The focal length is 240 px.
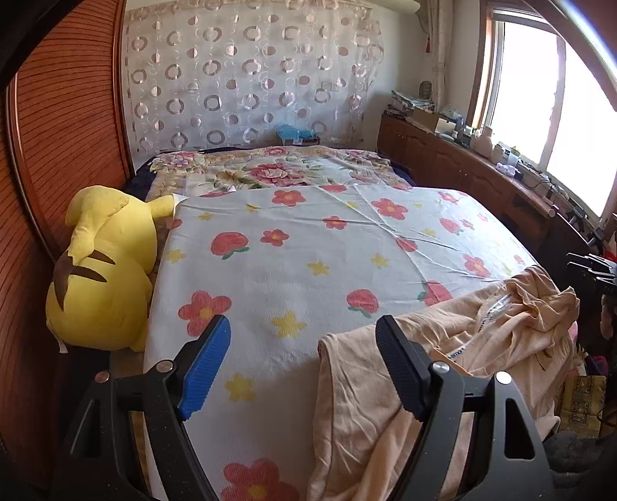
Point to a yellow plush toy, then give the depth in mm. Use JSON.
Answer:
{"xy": [103, 265], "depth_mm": 327}

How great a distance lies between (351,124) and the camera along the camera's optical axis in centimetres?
188.8

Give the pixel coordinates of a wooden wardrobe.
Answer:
[58, 135]

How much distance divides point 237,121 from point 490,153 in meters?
1.97

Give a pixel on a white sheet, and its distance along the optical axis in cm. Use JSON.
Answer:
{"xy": [308, 251], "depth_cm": 28.3}

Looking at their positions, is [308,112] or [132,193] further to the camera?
[308,112]

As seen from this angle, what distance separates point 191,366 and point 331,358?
114 mm

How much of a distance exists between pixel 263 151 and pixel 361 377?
4.364ft

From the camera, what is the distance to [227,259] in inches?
10.31

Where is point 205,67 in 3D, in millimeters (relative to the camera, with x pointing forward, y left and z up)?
(1257, 740, 1467)

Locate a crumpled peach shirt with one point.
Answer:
[455,365]

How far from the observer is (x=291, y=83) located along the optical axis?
5.069ft

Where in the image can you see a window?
[547, 100]

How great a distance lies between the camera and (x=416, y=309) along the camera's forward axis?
22.8cm

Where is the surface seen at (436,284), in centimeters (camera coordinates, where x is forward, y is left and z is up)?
(25.3, -16.1, -3.1)

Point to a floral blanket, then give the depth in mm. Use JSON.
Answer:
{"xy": [278, 169], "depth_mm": 1077}

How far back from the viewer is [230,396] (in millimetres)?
155

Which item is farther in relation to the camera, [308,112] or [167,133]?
[308,112]

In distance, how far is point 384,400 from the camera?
0.14 metres

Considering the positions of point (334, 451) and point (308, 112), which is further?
point (308, 112)

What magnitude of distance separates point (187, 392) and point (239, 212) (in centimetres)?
29.9

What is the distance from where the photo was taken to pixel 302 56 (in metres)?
1.39

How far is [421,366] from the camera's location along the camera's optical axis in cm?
7.1
